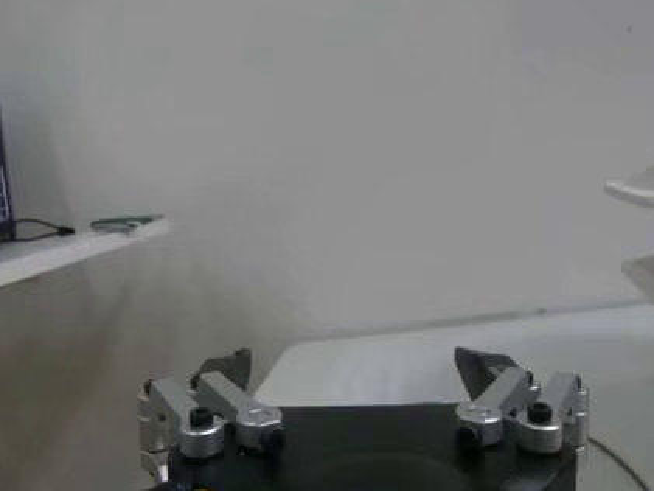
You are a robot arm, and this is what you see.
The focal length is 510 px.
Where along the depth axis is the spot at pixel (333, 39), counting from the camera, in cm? Approximately 65.1 centimetres
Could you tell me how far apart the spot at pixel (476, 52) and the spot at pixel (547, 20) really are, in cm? Approximately 8.6 centimetres
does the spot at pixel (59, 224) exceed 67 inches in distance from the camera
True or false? False
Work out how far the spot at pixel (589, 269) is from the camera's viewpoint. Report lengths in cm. Approximately 63.7 centimetres
